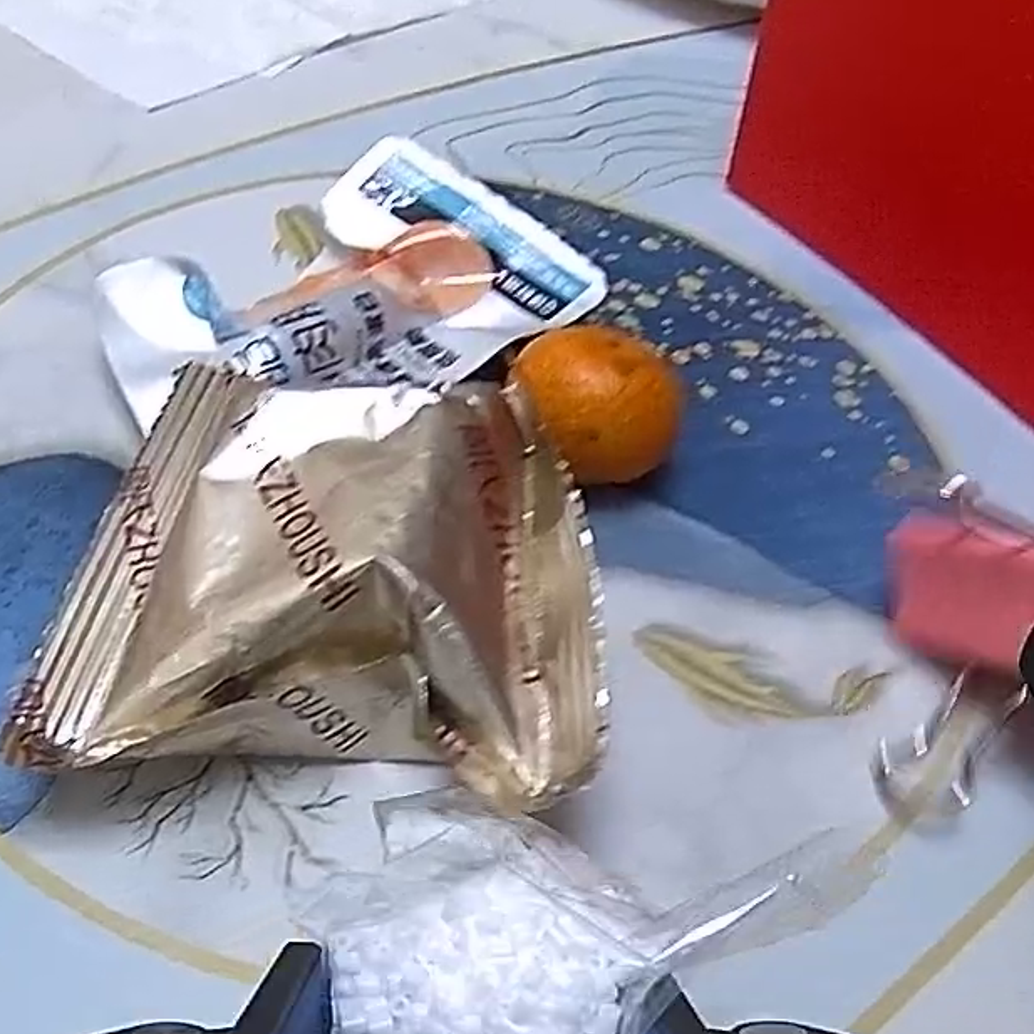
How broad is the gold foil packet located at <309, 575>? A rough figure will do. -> 0.06 m
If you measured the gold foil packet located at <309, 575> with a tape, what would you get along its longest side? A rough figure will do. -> 0.09 m
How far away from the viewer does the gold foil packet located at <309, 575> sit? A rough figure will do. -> 0.19 m
